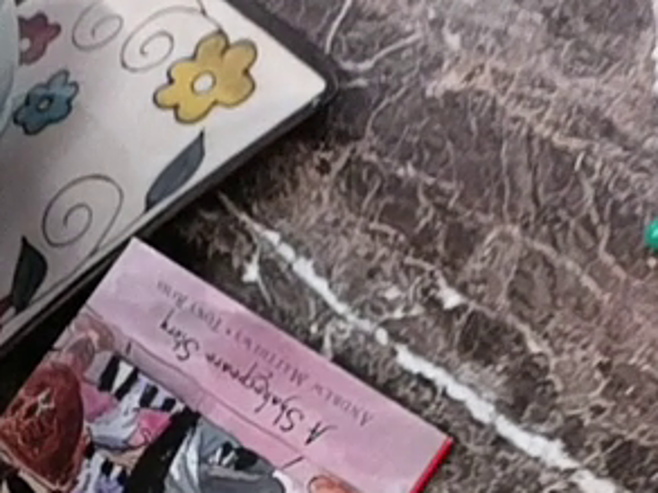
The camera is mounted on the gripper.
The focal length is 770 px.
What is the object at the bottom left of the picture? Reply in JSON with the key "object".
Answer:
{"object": "book"}
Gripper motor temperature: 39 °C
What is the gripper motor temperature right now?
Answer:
39 °C
I need to know which is nearer the camera, the point at <611, 266> or the point at <496, 70>. Reply in plain English.
Answer:
For the point at <611, 266> versus the point at <496, 70>, closer to the camera is the point at <611, 266>.
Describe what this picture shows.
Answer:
A pink illustrated book and a white, dark-edged item decorated with flowers and swirls lie on a brown marbled surface with white veins, with a bit of something green at the right edge.
Please tell me the depth of the flowered tray at pixel <89, 118> as seen from the camera. Reply in plain English.
Answer:
The distance from the camera to the flowered tray at pixel <89, 118> is 33.1 cm.
How much distance separates the camera from the point at <451, 300>? Reply in plain English.
Answer:
The camera is separated from the point at <451, 300> by 24.7 cm.
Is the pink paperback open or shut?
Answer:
Shut
Given the point at <582, 88> and the point at <278, 341>, return the one closer to the camera. Reply in plain English.
Answer:
Between the point at <582, 88> and the point at <278, 341>, the lens is nearest to the point at <278, 341>.
